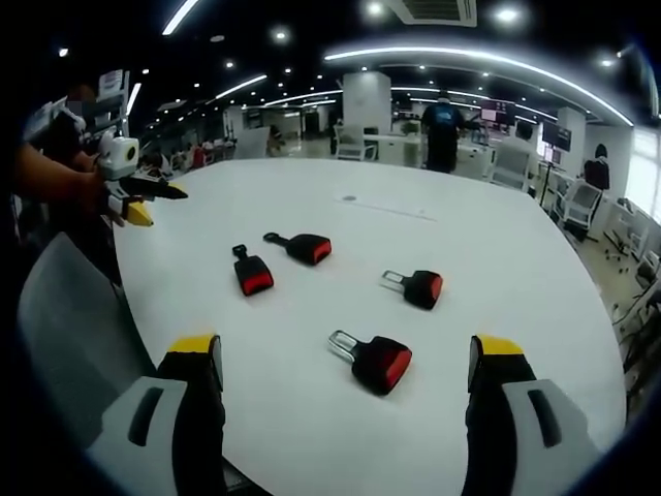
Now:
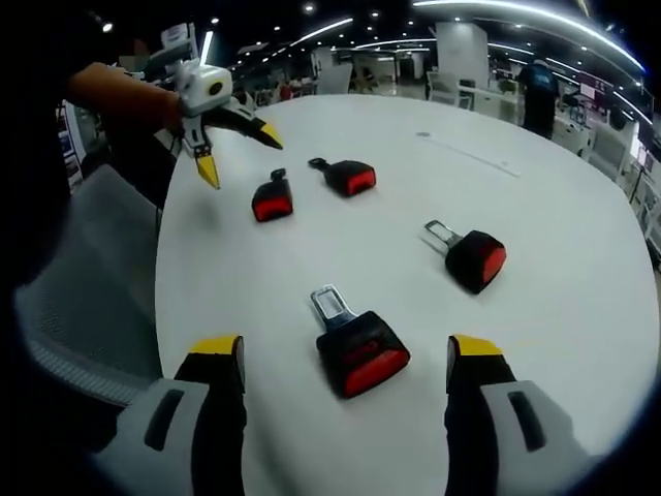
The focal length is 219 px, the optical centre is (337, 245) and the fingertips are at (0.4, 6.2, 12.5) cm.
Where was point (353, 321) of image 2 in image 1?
[371, 344]
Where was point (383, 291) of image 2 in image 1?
[369, 324]
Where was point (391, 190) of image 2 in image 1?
[343, 254]
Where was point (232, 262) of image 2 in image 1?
[240, 334]
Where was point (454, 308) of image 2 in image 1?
[419, 322]
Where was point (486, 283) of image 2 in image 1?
[435, 301]
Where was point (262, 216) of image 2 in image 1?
[249, 291]
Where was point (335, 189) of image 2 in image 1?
[299, 259]
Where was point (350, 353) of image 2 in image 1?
[383, 359]
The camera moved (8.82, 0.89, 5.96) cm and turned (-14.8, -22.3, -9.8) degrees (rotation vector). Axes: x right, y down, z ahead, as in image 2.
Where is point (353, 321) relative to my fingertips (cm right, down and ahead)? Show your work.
Same point in image 1: (371, 344)
Lens distortion: small
Corrected for the turn = (371, 344) rotated by (14.8, 22.3, 9.8) degrees = (447, 301)
Parallax in x = 447 − 353 = 94 px
Pixels from centre = 447 − 337 = 110 px
Depth = (focal length × move right − pixels from centre × move ahead) / parallax = (219 × 8.82 − 110 × 5.96) / 94 = (1931.58 − 655.6) / 94 = 1275.98 / 94 = 13.6 cm
Right of the camera ≈ 1.1 cm
Down from the camera ≈ 5.0 cm
Offset = (right, down, depth) − fingertips = (1.1, 5.0, 13.6) − (0.4, 6.2, 12.5) = (0.7, -1.2, 1.1) cm
If I closed now, would that point be between the fingertips? maybe
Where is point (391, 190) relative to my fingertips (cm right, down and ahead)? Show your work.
Same point in image 1: (343, 254)
Lens distortion: small
Corrected for the turn = (343, 254) rotated by (14.8, 22.3, 9.8) degrees = (439, 203)
Parallax in x = 439 − 391 = 48 px
Pixels from centre = 439 − 337 = 102 px
Depth = (focal length × move right − pixels from centre × move ahead) / parallax = (219 × 8.82 − 102 × 5.96) / 48 = (1931.58 − 607.92) / 48 = 1323.66 / 48 = 27.6 cm
Right of the camera ≈ 7.2 cm
Down from the camera ≈ -7.1 cm
Offset = (right, down, depth) − fingertips = (7.2, -7.1, 27.6) − (0.4, 6.2, 12.5) = (6.8, -13.3, 15.1) cm
If I closed now, would that point be between the fingertips? no
